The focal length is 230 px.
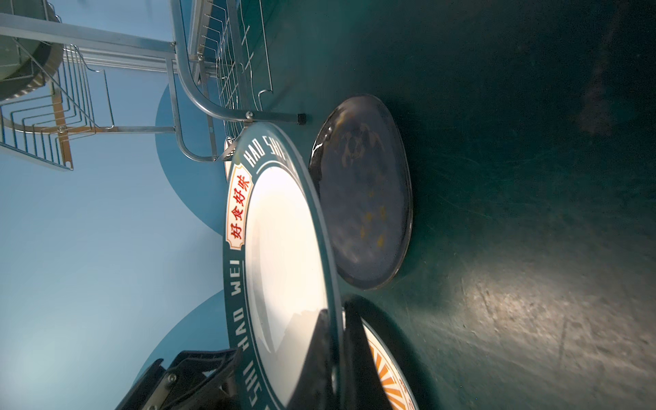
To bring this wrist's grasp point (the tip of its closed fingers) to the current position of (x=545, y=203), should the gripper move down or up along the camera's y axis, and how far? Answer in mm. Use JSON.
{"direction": "up", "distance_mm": 42}

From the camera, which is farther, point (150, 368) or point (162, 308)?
point (162, 308)

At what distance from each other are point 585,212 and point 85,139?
0.929 meters

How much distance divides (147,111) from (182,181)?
0.706 ft

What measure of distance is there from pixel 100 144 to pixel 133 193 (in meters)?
0.144

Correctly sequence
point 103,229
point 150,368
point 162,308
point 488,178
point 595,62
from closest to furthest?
point 595,62, point 488,178, point 150,368, point 103,229, point 162,308

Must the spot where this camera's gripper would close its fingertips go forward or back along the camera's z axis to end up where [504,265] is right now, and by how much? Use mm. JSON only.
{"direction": "forward", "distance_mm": 56}

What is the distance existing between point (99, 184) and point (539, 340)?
894mm

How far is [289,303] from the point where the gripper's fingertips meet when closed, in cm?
6.7

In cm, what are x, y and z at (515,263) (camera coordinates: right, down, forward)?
(11.8, 4.5, 14.5)

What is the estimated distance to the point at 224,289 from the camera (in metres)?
0.219

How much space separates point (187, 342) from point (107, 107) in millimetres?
684

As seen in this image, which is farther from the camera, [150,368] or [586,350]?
[150,368]

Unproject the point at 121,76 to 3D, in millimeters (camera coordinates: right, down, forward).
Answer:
(-596, -297, 653)

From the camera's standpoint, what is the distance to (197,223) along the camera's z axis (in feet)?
2.436

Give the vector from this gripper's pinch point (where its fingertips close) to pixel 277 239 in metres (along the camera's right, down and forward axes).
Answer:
(-0.037, -0.015, 0.073)

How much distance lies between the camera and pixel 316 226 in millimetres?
85

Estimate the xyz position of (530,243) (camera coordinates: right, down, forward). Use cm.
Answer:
(12.1, 3.2, 13.8)

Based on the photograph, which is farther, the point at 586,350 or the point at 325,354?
the point at 586,350

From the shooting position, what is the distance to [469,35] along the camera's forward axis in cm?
15.3

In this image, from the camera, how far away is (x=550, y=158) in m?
0.127

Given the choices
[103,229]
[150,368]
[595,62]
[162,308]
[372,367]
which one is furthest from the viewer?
[162,308]

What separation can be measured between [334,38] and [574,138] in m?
0.235

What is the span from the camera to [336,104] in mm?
279

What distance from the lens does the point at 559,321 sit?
0.131 meters

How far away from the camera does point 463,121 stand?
163 mm

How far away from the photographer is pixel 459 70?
16.1 cm
